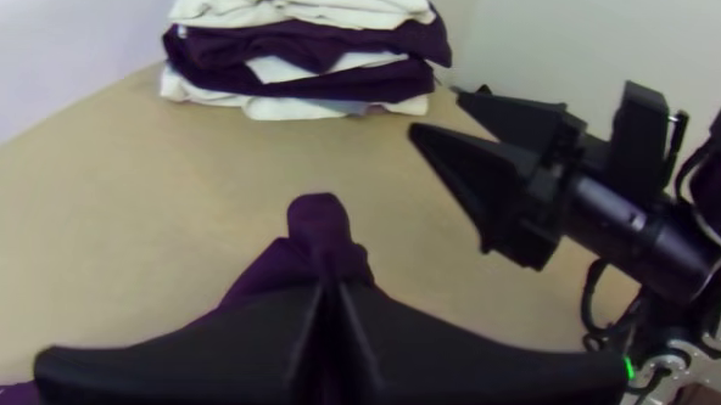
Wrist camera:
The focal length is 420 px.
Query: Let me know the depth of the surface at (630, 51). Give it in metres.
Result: 1.214
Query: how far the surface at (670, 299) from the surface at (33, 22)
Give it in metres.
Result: 0.739
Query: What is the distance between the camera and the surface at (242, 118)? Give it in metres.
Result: 0.477
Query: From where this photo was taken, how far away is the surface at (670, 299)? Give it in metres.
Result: 0.207
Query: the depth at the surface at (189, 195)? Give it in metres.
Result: 0.390
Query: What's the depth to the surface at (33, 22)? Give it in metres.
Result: 0.407
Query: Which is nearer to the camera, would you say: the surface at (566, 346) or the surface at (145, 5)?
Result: surface at (566, 346)
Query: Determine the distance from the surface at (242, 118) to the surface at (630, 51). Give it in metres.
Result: 1.406
